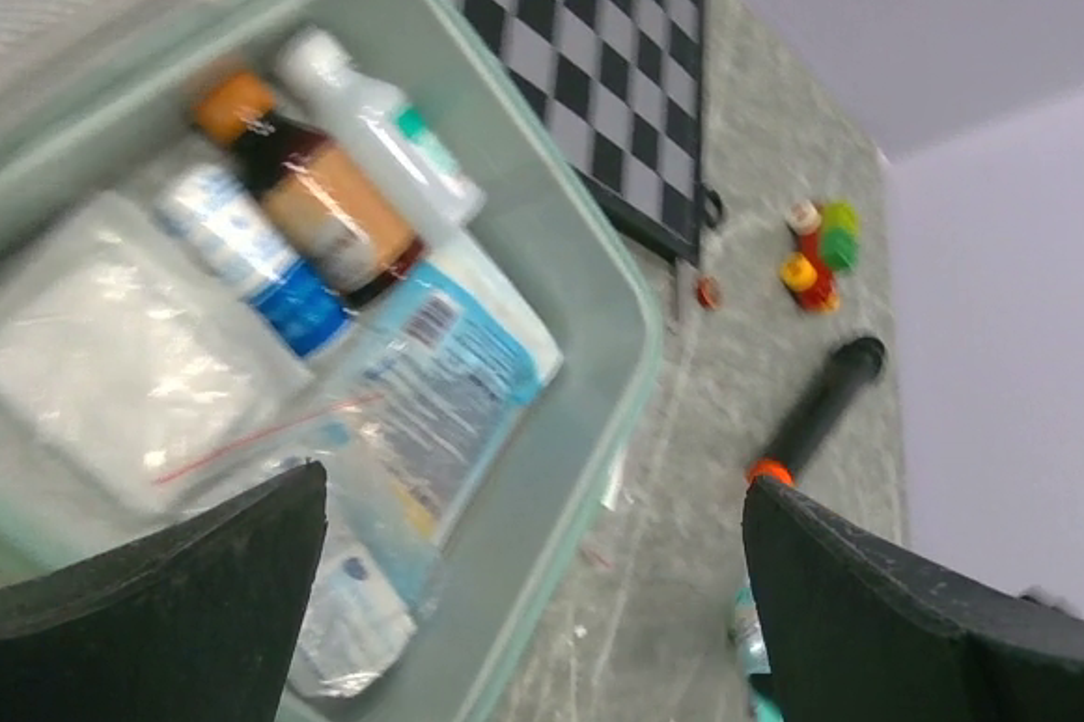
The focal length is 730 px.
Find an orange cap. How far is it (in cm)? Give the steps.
Pixel: (241, 96)
Edge pixels: (204, 131), (262, 82)
Apparent size = sqrt((262 - 204)**2 + (131 - 82)**2) = 76 px
Actual size ~ 3.0 cm
Depth = focal length * actual size / apparent size = 730 * 3.0 / 76 = 28.8 cm
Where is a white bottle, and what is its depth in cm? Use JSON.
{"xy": [366, 112], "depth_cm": 31.1}
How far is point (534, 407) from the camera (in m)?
0.399
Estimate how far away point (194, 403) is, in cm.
26.6
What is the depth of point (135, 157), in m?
0.270
